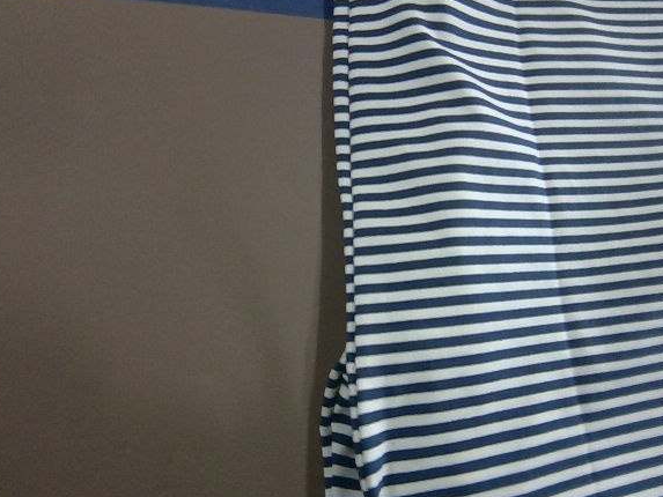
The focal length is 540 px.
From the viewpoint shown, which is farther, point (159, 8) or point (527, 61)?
point (527, 61)

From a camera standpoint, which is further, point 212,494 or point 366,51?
point 366,51

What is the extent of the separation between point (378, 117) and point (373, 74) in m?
0.018

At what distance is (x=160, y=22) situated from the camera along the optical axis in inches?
7.65

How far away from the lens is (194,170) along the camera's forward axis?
18.4 cm

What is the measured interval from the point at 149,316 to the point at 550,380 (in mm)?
141

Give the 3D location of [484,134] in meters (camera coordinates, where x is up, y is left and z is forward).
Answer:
(0.043, -0.058, 0.203)

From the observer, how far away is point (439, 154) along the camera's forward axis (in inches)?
7.70

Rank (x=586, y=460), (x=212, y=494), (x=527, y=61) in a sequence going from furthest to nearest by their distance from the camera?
(x=527, y=61)
(x=586, y=460)
(x=212, y=494)

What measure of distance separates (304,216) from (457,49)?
0.299 feet

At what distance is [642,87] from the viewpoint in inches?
9.24

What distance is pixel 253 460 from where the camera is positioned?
16.6 centimetres

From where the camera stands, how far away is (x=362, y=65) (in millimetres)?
203

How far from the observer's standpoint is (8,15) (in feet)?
0.604

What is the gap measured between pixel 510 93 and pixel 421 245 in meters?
0.082

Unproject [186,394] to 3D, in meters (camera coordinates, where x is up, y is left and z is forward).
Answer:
(-0.045, 0.045, 0.167)

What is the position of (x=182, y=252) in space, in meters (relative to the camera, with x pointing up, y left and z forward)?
(-0.001, 0.049, 0.177)

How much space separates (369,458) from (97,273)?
4.04 inches

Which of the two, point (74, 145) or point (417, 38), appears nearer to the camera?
point (74, 145)

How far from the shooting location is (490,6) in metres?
0.224

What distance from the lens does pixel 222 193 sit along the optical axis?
18.4cm

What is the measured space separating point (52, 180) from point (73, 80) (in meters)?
0.036

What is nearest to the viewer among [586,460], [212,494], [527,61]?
[212,494]
